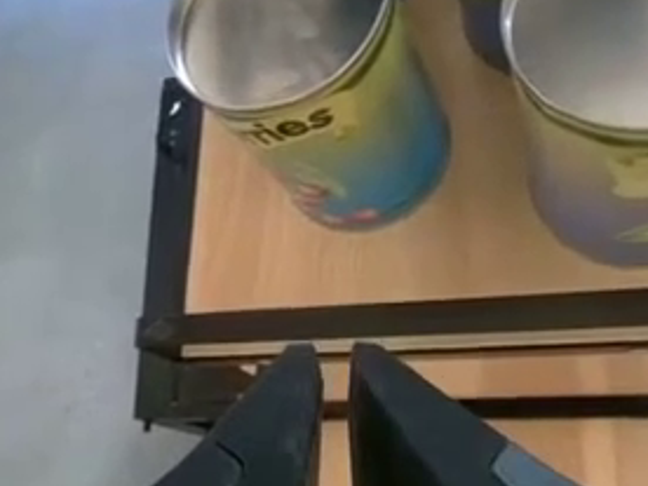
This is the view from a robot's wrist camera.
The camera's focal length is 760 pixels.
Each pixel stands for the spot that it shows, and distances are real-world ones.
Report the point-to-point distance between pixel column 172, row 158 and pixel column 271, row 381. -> Approx. 0.887 m.
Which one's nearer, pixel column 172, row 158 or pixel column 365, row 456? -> Pixel column 365, row 456.
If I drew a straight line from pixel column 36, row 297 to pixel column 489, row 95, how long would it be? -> Approx. 1.428 m.
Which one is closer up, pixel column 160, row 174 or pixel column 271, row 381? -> Pixel column 271, row 381.
